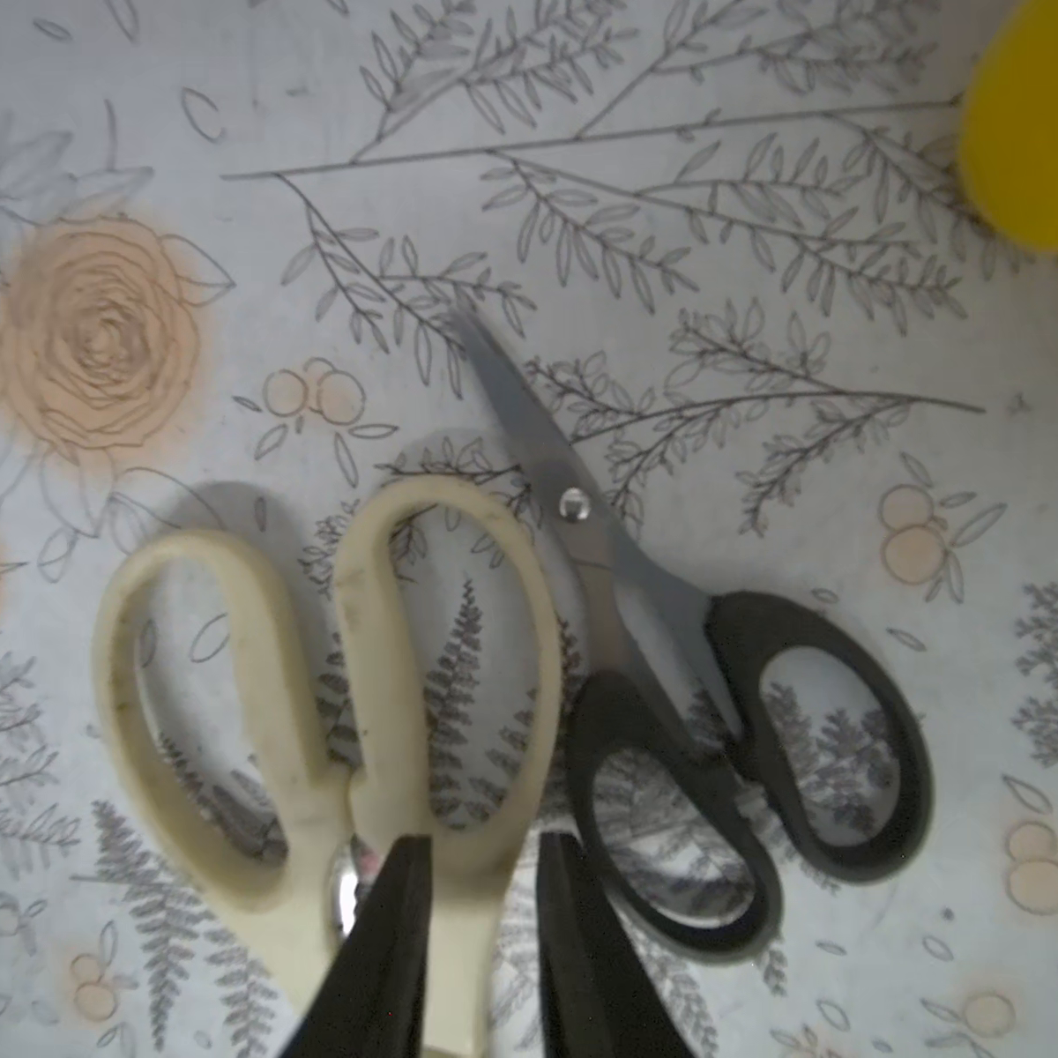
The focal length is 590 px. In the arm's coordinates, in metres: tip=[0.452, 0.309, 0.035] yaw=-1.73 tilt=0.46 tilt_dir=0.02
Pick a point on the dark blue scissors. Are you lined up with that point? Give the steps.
Dark blue scissors: pixel (734, 629)
Spot straight below the gripper: (490, 837)
Gap right in the image ≈ 0.042 m
Gap up in the image ≈ 0.035 m
Image right, in the arm's axes = (cos(yaw), sin(yaw)) = (cos(-1.73), sin(-1.73)) = (-0.159, -0.987)
Image up, in the arm's axes = (-sin(yaw), cos(yaw)) = (0.987, -0.159)
Move = gap right × image right + gap up × image up = 0.042 × (-0.159, -0.987) + 0.035 × (0.987, -0.159) = (0.028, -0.047) m
New position = tip + move = (0.452, 0.309) + (0.028, -0.047) = (0.480, 0.262) m
Distance to move = √(0.028² + (-0.047)²) = 0.055 m
Lined up (within 0.02 m)? 0.055 ≥ 0.02, so no
